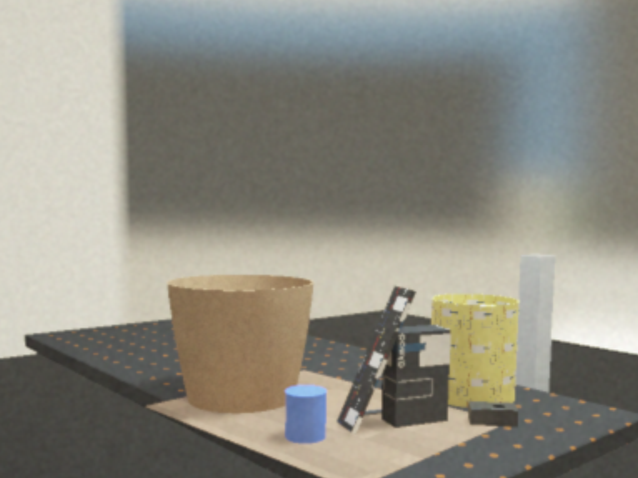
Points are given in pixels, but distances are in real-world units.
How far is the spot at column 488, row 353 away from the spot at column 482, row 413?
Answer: 0.111m
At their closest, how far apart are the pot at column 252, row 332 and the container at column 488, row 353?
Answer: 0.189m
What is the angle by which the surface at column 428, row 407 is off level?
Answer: 90 deg
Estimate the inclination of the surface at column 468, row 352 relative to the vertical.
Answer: 0 deg
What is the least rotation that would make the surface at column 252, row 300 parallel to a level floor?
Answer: 85 deg
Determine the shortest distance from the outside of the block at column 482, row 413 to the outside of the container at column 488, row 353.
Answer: 0.050m
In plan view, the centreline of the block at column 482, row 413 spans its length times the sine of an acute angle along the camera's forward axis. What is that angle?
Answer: 7 deg
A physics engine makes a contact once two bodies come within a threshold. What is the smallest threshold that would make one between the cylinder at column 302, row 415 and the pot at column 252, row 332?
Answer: 0.088m
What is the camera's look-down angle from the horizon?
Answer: 3 deg
